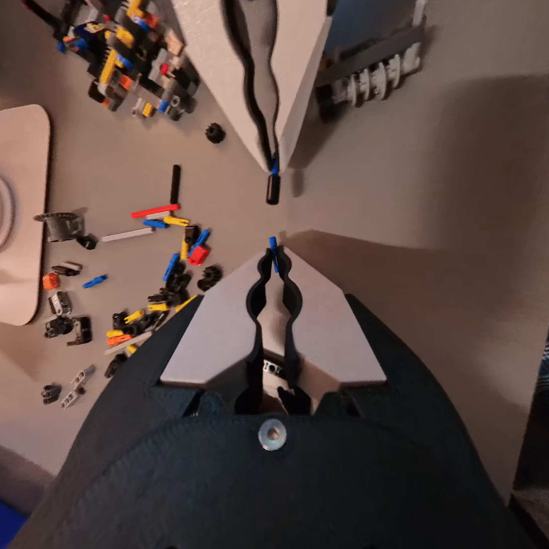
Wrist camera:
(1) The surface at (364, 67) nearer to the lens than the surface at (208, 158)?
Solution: Yes.
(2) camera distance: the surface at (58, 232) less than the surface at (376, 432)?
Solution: No.
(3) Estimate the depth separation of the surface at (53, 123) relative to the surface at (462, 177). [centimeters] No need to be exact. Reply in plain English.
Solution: Around 10 cm deeper.
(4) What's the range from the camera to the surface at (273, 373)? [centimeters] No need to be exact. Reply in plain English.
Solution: It's roughly 15 cm from the lens.
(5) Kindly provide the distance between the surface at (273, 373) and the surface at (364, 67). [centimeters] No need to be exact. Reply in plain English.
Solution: My estimate is 19 cm.
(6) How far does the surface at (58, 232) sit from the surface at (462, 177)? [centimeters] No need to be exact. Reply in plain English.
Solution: About 31 cm apart.
